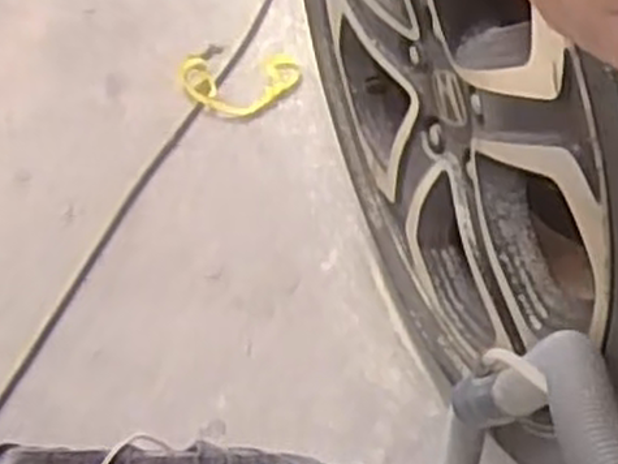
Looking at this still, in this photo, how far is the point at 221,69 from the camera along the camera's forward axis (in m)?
1.132

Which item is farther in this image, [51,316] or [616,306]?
[51,316]

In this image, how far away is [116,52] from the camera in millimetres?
1156

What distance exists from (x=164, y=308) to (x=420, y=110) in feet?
1.204

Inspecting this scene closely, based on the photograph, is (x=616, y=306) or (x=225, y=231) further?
(x=225, y=231)

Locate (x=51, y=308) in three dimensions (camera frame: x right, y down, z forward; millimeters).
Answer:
(-258, 76, 1001)

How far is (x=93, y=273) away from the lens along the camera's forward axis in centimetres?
101.5

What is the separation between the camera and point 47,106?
1.123m

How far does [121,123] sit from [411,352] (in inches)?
16.50

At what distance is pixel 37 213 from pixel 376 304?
37.8 cm

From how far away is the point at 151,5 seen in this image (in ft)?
3.933

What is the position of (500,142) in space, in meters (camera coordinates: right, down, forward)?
(0.123, -0.057, 0.617)

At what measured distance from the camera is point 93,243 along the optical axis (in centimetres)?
103.6

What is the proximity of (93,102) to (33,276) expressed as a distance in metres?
0.221

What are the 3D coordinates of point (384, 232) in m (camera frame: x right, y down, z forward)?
(0.072, 0.000, 0.927)

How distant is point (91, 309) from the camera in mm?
994

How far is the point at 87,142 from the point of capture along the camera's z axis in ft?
3.600

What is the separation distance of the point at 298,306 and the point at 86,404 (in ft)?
0.729

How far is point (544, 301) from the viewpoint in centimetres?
65.9

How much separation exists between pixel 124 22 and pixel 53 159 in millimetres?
209
